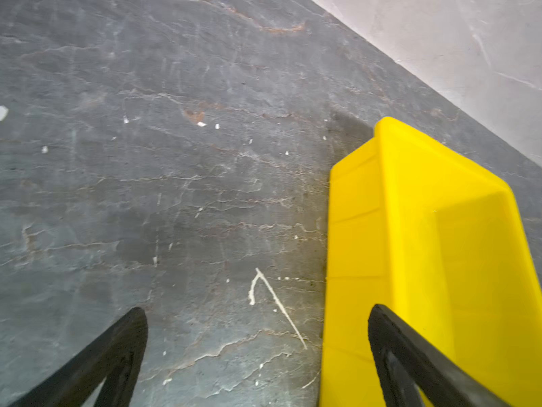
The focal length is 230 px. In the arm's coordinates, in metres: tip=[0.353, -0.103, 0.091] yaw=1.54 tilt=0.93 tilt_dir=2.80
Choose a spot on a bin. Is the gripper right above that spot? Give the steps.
Bin: pixel (427, 252)
Where the gripper would land: (214, 316)
Gap right in the picture ≈ 0.237 m
Gap up in the picture ≈ 0.055 m
Picture right, in the arm's axes = (cos(yaw), sin(yaw)) = (cos(1.54), sin(1.54)) = (0.031, 1.000)
Picture up, in the arm's axes = (-sin(yaw), cos(yaw)) = (-1.000, 0.031)
Move = gap right × picture right + gap up × picture up = 0.237 × (0.031, 1.000) + 0.055 × (-1.000, 0.031) = (-0.048, 0.239) m
New position = tip + move = (0.353, -0.103) + (-0.048, 0.239) = (0.305, 0.136) m
Distance to move = √((-0.048)² + 0.239²) = 0.244 m
Lined up (within 0.02 m)? 0.244 ≥ 0.02, so no
